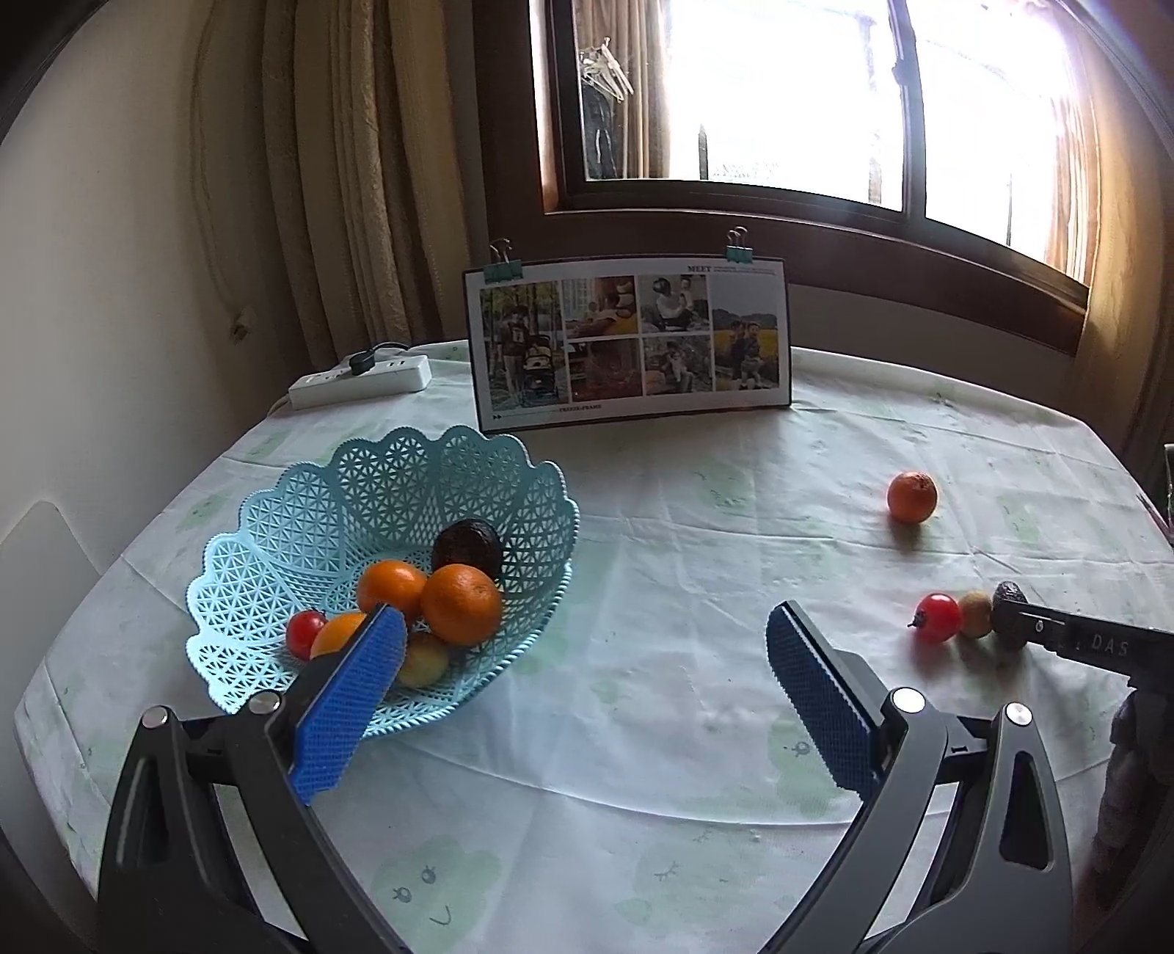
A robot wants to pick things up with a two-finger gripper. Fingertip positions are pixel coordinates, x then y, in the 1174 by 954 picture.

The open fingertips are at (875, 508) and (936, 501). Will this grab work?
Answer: Yes

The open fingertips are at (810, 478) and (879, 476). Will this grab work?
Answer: No

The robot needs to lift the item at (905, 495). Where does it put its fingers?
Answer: [[883, 475], [936, 543]]

